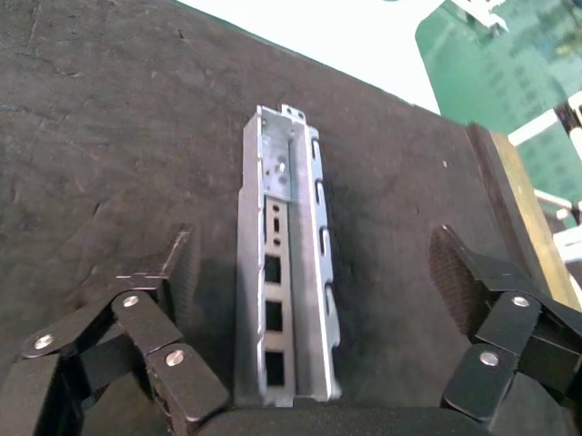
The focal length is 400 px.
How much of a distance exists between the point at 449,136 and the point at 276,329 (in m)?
0.236

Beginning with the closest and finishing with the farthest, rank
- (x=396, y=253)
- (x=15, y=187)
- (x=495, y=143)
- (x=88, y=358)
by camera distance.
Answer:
(x=88, y=358)
(x=15, y=187)
(x=396, y=253)
(x=495, y=143)

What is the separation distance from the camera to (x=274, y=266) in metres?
0.167

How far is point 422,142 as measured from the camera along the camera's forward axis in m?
0.290

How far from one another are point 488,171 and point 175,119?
0.250 m

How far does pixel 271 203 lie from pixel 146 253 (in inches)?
2.26

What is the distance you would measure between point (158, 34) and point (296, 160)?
0.095 m

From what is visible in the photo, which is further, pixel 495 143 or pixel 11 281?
pixel 495 143

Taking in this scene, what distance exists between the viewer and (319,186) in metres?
0.186

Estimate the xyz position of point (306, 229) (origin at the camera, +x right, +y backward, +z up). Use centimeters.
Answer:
(0.7, -17.1, -0.5)

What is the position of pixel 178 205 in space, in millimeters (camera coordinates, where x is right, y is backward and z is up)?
(-48, -169, 5)

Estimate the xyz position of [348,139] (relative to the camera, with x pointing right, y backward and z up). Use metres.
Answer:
(0.036, -0.247, 0.049)

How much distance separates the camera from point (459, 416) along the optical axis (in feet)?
0.229

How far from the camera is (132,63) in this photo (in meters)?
0.185

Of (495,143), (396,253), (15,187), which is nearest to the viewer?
(15,187)

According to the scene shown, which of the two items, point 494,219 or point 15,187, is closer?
point 15,187

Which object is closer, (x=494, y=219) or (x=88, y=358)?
(x=88, y=358)

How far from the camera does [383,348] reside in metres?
0.194

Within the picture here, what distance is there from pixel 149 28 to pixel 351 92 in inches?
5.22

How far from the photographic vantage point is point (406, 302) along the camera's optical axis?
0.216 meters

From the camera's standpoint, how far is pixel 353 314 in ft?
0.634

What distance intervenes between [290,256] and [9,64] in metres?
0.136

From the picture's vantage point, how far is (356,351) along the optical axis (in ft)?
0.607
